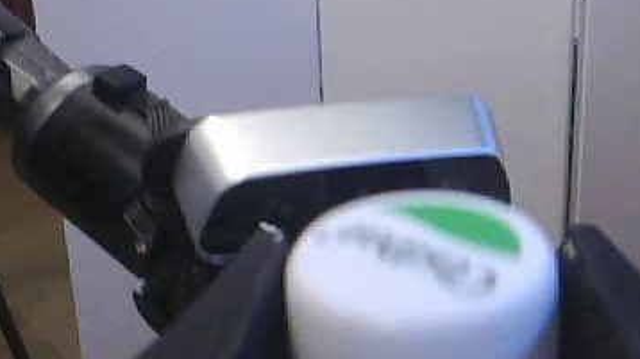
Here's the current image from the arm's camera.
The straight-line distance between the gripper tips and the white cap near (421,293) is 0.9 inches.
